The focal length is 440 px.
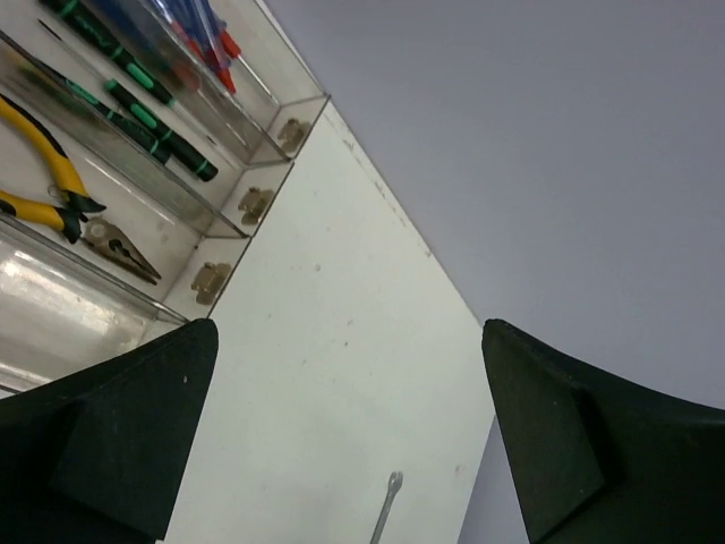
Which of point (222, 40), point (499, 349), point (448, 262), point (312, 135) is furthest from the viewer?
point (448, 262)

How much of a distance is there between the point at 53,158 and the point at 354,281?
33.6cm

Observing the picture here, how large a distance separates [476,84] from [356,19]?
0.12m

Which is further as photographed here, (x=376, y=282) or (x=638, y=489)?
(x=376, y=282)

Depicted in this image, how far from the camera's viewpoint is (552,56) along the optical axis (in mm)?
359

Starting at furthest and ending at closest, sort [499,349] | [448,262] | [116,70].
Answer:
[448,262], [116,70], [499,349]

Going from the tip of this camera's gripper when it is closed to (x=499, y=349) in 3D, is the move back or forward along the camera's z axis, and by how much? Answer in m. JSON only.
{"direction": "back", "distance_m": 0.019}

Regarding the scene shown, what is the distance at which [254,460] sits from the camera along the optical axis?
0.45 meters

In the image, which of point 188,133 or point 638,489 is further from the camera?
point 188,133

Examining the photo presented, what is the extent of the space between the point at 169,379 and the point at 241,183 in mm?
309

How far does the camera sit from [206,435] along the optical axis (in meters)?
0.40

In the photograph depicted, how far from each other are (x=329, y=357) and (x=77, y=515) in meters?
0.45

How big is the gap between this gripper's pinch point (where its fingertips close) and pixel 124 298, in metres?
0.26

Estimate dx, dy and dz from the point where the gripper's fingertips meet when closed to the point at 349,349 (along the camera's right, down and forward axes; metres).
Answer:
(-0.014, 0.073, 0.402)

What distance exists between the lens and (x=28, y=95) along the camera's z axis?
281 millimetres

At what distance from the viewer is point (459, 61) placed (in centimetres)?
39.7

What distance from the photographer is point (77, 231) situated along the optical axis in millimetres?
297

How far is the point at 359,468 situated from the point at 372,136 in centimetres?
42.4

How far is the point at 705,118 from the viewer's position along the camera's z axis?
35.3 cm

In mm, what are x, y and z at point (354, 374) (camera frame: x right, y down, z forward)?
(-15, 123, 562)

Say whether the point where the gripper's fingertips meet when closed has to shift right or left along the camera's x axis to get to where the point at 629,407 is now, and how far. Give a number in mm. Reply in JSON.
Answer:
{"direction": "right", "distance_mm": 48}

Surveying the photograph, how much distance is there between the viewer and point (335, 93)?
488mm

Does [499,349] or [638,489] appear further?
[499,349]

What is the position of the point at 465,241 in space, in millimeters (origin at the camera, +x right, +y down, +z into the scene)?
(143, -51, 636)

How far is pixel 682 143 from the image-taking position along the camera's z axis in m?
0.38

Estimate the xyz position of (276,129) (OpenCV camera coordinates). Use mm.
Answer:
(-83, -139, 414)

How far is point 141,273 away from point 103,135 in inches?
4.02
